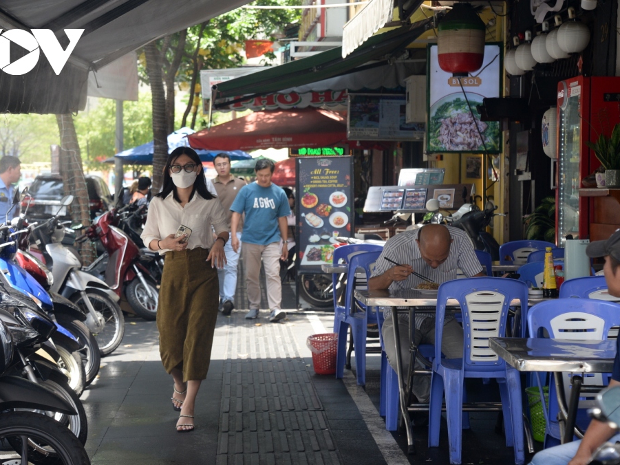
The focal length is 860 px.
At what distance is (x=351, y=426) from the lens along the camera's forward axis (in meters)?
6.42

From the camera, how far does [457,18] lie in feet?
30.9

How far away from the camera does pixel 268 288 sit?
1175cm

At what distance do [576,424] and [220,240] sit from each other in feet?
10.2

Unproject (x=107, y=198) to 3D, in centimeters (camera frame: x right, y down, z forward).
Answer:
(-501, -84, 2142)

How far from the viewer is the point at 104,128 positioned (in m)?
62.8

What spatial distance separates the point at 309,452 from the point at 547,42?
6155 mm

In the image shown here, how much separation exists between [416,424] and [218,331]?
4.90 metres

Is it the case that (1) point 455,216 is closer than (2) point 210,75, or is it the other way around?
(1) point 455,216

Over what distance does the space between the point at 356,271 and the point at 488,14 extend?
6.86m

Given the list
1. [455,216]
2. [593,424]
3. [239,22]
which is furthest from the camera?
[239,22]

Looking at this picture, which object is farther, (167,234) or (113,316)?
(113,316)

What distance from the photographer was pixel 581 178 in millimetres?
7984

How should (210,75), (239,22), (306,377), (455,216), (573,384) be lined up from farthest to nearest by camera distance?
(239,22) → (210,75) → (455,216) → (306,377) → (573,384)

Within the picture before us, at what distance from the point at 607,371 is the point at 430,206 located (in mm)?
7154

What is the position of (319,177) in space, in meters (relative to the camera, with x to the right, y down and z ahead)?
(0.14, -0.79, 12.46)

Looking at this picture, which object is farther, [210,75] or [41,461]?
[210,75]

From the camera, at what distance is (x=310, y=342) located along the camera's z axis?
8.28m

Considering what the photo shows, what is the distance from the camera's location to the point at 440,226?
6.56 meters

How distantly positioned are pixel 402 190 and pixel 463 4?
3031mm

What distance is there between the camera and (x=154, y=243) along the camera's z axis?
640 centimetres

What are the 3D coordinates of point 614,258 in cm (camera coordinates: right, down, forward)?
(113, 10, 317)

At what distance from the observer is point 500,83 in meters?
11.8
